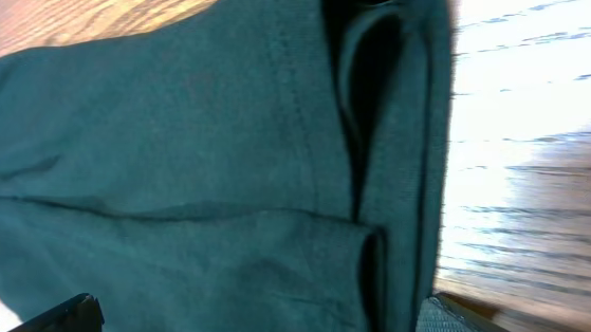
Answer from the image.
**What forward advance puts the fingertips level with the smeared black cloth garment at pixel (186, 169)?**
Roughly 6.5 cm

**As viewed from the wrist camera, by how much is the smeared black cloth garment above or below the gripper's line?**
1.7 cm up

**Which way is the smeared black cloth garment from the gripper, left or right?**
Left

